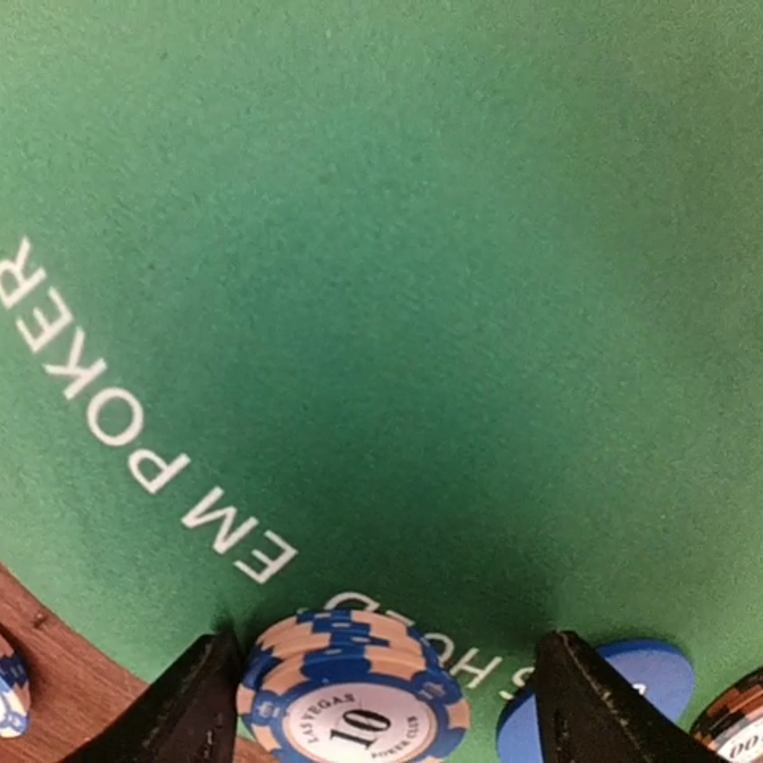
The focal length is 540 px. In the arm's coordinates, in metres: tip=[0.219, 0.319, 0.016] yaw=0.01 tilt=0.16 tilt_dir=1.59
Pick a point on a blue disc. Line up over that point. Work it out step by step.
Blue disc: at (662, 674)
Spot straight below the gripper: (386, 666)
Error right in the picture ≈ 0.061 m
Error up in the picture ≈ -0.013 m
Picture right, in the arm's axes = (cos(yaw), sin(yaw)) = (cos(0.01), sin(0.01)) = (1.000, 0.010)
Picture up, in the arm's axes = (-sin(yaw), cos(yaw)) = (-0.010, 1.000)
Move = error right × picture right + error up × picture up = 0.061 × (1.000, 0.010) + (-0.013) × (-0.010, 1.000) = (0.061, -0.012) m
Goal = tip + move = (0.219, 0.319) + (0.061, -0.012) = (0.280, 0.307) m
Length of the move = √(0.061² + (-0.012)²) = 0.062 m
Lined up before the move (within 0.02 m)? 0.062 ≥ 0.02, so no
